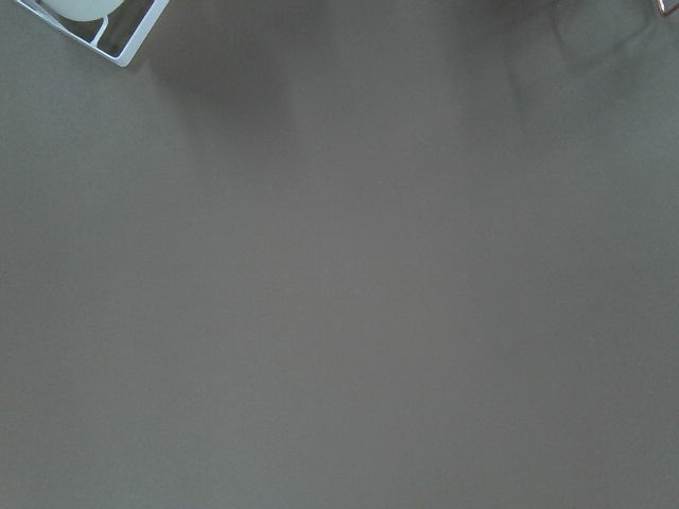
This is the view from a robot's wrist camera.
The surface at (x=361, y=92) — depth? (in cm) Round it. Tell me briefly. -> 41 cm or so.
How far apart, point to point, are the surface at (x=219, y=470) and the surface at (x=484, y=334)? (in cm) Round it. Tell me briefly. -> About 24 cm, straight-line.
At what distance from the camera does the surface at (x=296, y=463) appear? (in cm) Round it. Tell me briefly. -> 39 cm or so.
